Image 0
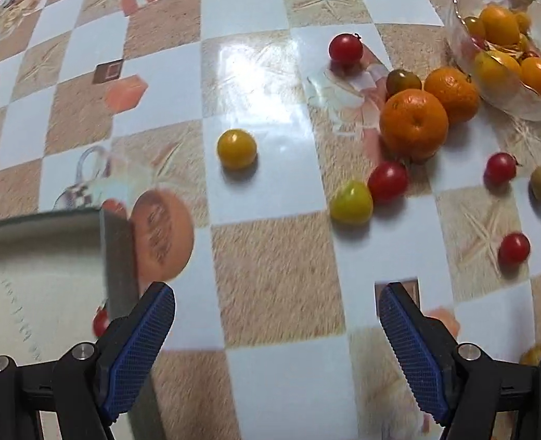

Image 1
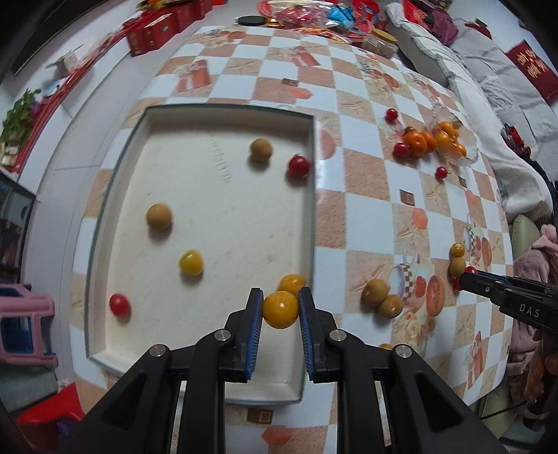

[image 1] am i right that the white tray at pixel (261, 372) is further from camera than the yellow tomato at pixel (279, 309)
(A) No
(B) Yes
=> B
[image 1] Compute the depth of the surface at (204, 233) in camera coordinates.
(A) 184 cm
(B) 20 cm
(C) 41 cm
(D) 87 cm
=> B
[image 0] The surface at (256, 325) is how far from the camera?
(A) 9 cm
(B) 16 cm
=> B
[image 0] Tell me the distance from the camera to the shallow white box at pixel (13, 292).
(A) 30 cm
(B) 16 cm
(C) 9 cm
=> B
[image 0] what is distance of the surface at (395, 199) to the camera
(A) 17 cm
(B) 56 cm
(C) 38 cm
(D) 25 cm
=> A
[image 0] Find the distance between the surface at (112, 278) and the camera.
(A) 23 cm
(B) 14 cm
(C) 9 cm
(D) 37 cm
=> B
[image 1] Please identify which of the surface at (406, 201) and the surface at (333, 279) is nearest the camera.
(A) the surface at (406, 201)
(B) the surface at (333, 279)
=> B
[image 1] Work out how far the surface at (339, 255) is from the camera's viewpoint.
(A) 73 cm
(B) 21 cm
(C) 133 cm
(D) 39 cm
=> B
